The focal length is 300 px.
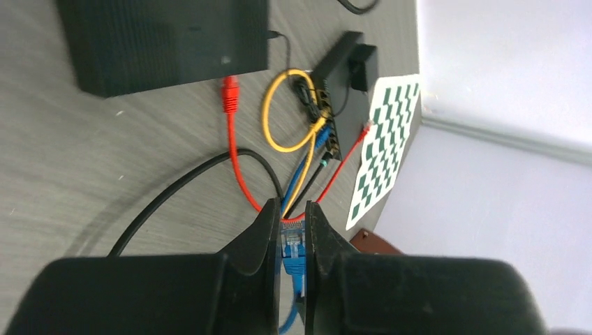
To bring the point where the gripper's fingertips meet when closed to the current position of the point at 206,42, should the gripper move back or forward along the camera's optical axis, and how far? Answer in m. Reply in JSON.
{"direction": "forward", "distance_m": 0.053}

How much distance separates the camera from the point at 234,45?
0.728 ft

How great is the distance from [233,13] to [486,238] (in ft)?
2.93

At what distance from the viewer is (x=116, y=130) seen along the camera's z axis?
0.649 ft

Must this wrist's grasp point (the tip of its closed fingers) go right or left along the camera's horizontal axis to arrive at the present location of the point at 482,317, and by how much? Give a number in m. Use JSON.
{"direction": "right", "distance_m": 0.022}

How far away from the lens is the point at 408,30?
606 mm

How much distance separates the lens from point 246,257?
7.6cm

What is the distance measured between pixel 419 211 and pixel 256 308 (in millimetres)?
943

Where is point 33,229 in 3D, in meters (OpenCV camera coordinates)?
(-0.155, 0.036, 0.176)

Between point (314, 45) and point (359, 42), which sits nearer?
point (314, 45)

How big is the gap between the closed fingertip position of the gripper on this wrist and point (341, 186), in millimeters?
432

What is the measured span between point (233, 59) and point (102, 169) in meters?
0.12

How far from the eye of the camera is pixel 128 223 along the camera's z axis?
22.6 centimetres

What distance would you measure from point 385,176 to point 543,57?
417 mm

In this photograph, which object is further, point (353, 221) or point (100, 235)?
point (353, 221)

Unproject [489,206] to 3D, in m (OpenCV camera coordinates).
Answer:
(0.551, 0.111, 0.853)

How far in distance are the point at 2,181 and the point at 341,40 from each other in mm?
362

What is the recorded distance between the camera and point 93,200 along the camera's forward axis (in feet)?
0.66

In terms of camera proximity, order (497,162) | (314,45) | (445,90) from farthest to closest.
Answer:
(497,162) > (445,90) > (314,45)

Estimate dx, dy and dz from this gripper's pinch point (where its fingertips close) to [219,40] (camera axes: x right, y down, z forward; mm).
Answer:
(-50, -108, 61)

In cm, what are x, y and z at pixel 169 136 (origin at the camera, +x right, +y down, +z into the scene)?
(-9.8, -2.5, 23.2)

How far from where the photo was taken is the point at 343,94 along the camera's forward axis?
396 mm

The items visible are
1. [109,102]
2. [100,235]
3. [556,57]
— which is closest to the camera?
[109,102]

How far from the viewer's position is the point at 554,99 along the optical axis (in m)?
0.68

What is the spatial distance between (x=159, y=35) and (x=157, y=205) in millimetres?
120

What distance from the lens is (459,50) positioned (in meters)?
0.68

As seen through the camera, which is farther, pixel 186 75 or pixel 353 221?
pixel 353 221
